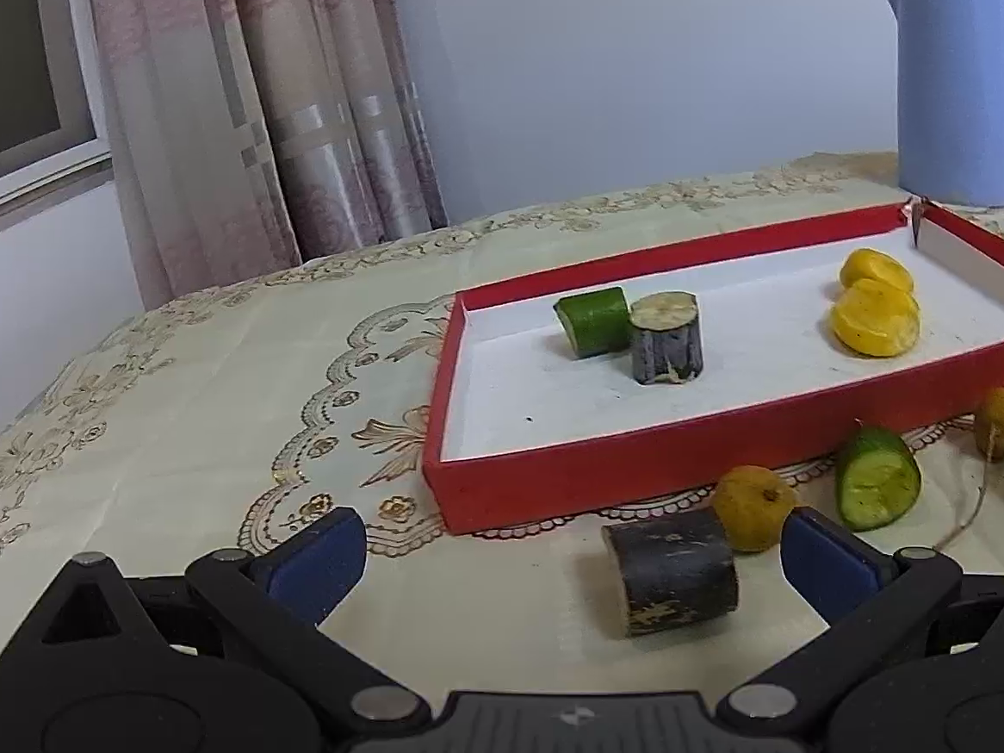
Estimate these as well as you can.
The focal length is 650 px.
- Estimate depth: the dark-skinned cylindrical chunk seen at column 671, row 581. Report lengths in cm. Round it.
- 17 centimeters
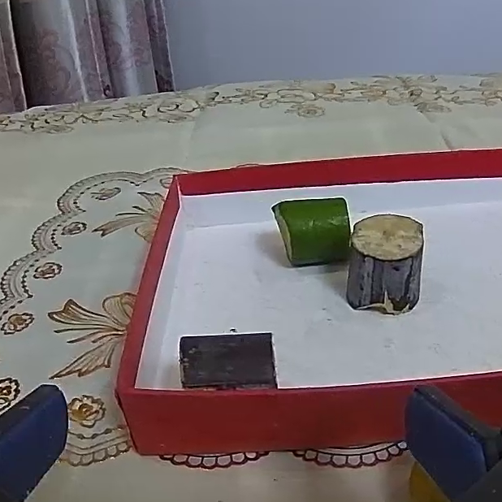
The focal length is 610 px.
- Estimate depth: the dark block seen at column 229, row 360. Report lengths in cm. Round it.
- 21 centimeters
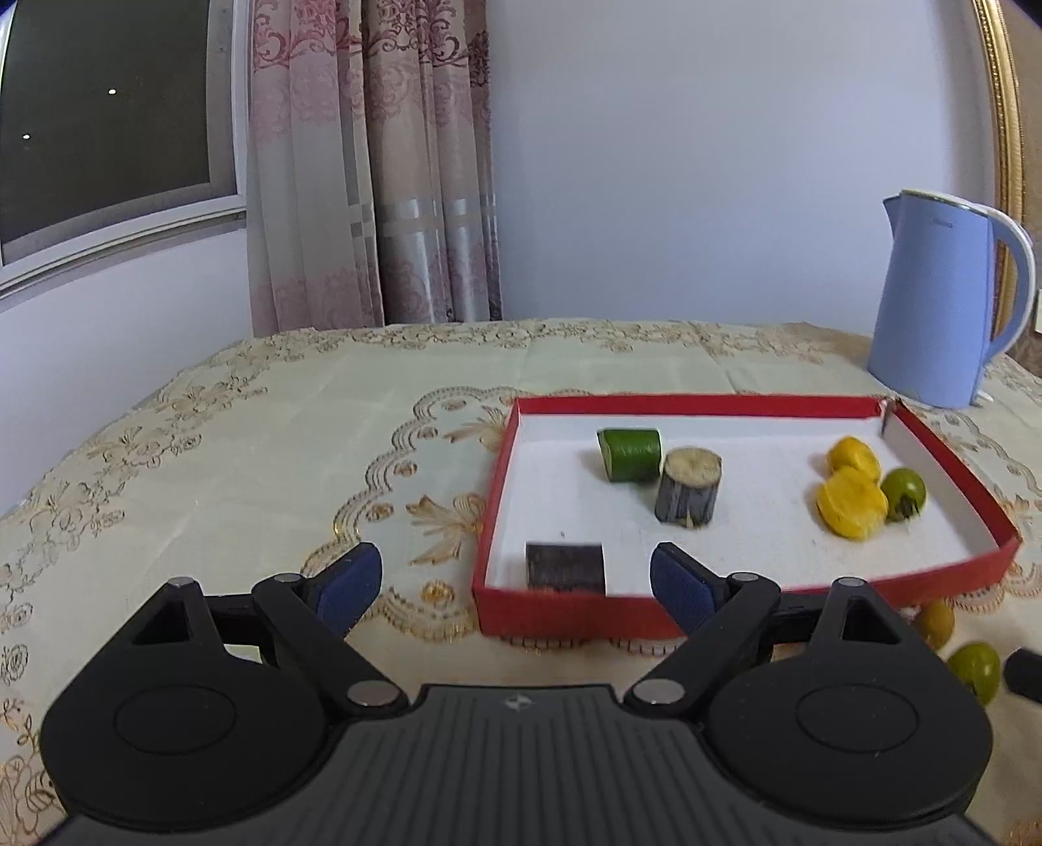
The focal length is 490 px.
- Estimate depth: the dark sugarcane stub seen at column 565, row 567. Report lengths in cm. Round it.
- 20 centimeters
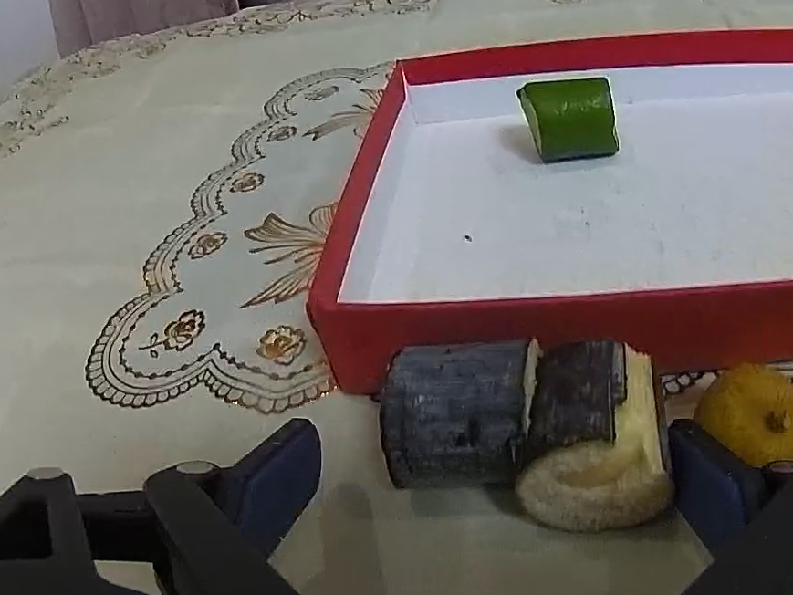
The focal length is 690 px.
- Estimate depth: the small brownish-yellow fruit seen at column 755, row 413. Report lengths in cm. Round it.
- 15 centimeters
